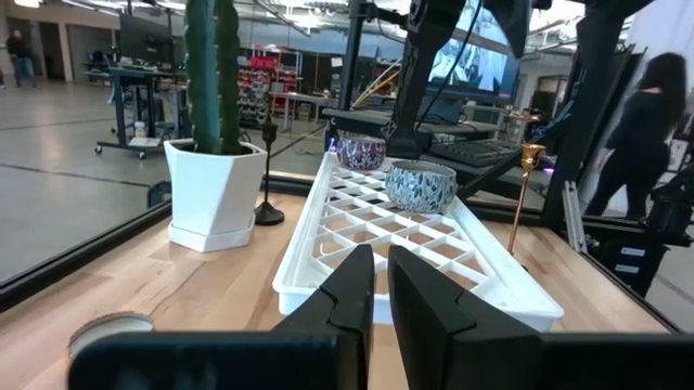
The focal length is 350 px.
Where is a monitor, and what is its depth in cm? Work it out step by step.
Position in the image: (145, 36)
Opposite edges: (141, 59), (148, 20)
Apparent size = √((148 − 141)² + (59 − 20)²) = 40 px
True size ≈ 36.8 cm
Depth = focal length × true size ÷ apparent size = 350 × 36.8 ÷ 40 = 322.0 cm
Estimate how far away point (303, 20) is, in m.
4.362
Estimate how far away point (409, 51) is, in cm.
62.3
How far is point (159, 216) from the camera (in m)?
0.574
